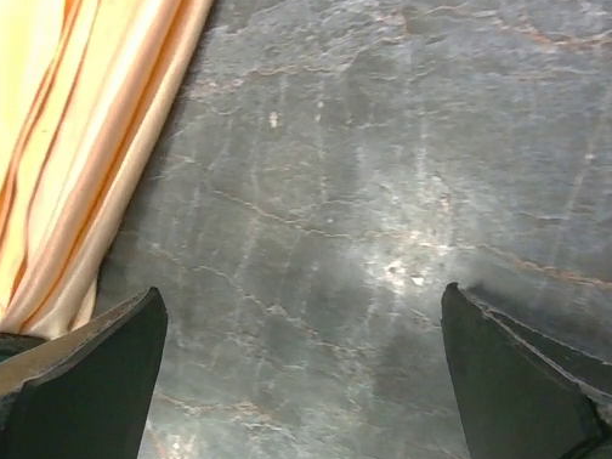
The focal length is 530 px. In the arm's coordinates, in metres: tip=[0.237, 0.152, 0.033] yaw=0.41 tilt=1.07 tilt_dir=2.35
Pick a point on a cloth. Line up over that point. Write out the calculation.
Cloth: at (94, 11)
Where the gripper would land: (350, 297)
Offset right in the image ~ -0.131 m
Offset up in the image ~ 0.132 m
Image right, in the arm's axes = (cos(yaw), sin(yaw)) = (cos(0.41), sin(0.41)) = (0.917, 0.399)
Image up, in the arm's axes = (-sin(yaw), cos(yaw)) = (-0.399, 0.917)
Move = offset right * image right + offset up * image up = -0.131 * (0.917, 0.399) + 0.132 * (-0.399, 0.917) = (-0.173, 0.069) m
Target = tip + move = (0.237, 0.152) + (-0.173, 0.069) = (0.064, 0.221) m
Length of the move = sqrt((-0.173)**2 + 0.069**2) = 0.186 m
Lined up already (within 0.02 m)? 0.186 >= 0.02, so no
